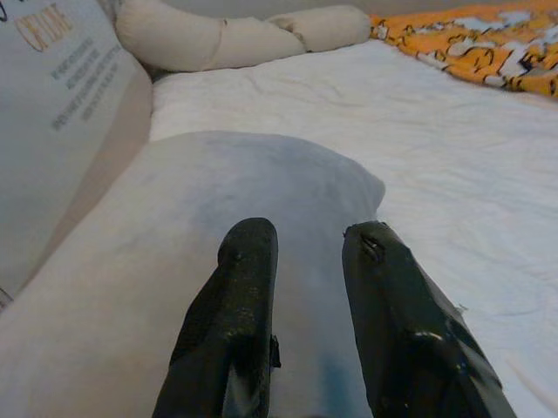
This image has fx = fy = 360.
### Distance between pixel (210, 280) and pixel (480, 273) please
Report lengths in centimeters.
~35.1 centimeters

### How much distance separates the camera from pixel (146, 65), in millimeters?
~950 millimeters

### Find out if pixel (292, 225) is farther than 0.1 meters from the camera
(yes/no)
yes

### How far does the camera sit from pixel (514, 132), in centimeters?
~56.8 centimeters

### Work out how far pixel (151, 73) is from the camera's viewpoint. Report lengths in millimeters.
~971 millimeters

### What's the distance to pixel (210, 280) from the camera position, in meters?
~0.074 meters

